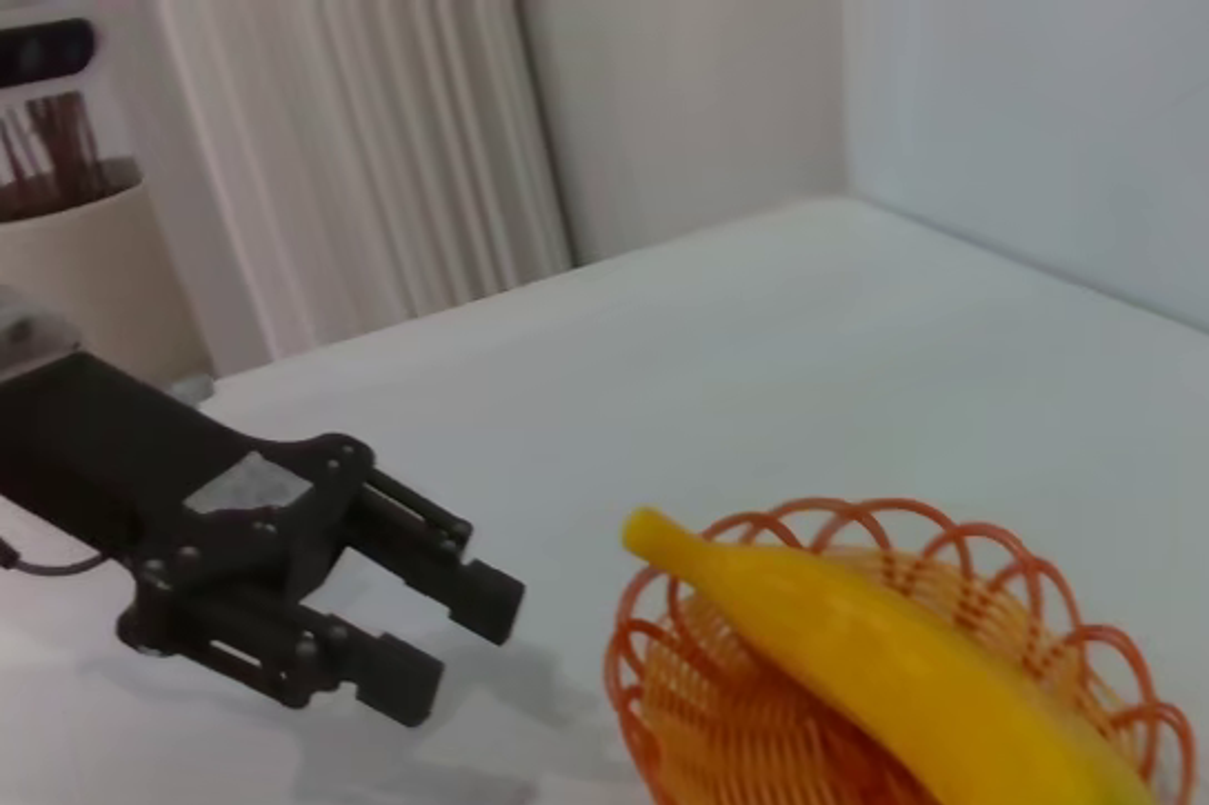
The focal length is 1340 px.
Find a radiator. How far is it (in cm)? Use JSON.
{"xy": [372, 132], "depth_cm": 115.3}
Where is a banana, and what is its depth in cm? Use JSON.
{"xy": [1038, 790], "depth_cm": 27.4}
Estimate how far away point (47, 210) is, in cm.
159.2
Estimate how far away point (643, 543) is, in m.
0.376
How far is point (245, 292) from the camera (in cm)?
119.9
